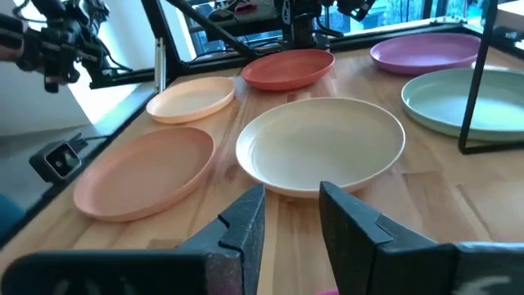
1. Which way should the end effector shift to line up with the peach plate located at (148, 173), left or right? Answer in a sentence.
With respect to the fingers, the peach plate located at (148, 173) is located on the left.
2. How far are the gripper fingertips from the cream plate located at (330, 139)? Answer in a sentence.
The straight-line distance between the gripper tips and the cream plate located at (330, 139) is 0.267m.
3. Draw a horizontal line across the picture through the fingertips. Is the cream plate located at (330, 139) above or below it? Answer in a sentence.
The cream plate located at (330, 139) appears above the fingertips in the picture.
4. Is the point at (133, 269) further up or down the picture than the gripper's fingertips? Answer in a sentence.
In the picture, the point at (133, 269) appears further down.
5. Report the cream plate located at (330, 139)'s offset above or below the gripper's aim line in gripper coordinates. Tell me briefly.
It's 0.061m down.
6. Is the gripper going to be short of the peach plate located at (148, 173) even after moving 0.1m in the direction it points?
Yes
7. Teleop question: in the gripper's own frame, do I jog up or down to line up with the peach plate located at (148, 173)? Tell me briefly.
Shift down.
